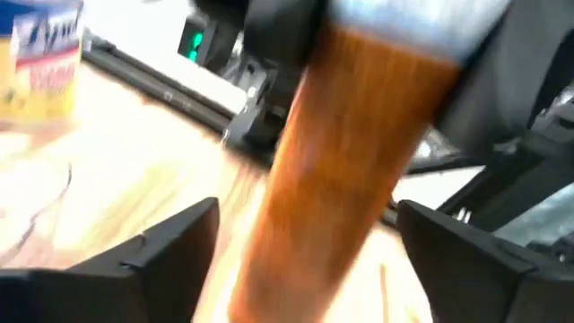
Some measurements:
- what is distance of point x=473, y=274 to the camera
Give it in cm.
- approx. 7.0 centimeters
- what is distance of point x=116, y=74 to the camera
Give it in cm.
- approx. 57.3 centimeters
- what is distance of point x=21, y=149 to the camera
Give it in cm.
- approx. 36.2 centimeters
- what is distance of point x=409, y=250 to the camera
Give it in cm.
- approx. 9.9 centimeters
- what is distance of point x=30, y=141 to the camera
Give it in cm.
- approx. 37.8 centimeters
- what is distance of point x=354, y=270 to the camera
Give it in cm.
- approx. 48.1 centimeters
